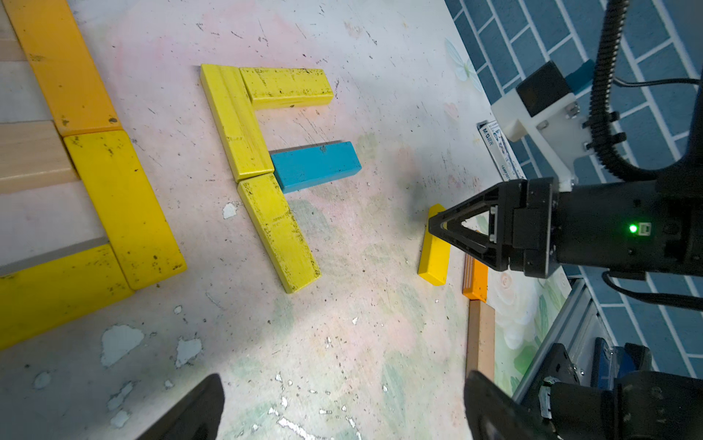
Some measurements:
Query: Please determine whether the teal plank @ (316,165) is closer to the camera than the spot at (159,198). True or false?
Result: False
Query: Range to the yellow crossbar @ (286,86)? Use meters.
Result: I'd estimate 0.227 m.
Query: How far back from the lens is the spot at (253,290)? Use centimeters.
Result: Maybe 18.5 cm.
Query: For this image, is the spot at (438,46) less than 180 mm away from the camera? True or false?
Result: False
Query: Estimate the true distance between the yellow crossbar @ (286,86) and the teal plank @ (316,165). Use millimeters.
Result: 75 mm
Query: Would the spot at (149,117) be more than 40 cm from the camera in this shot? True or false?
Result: False
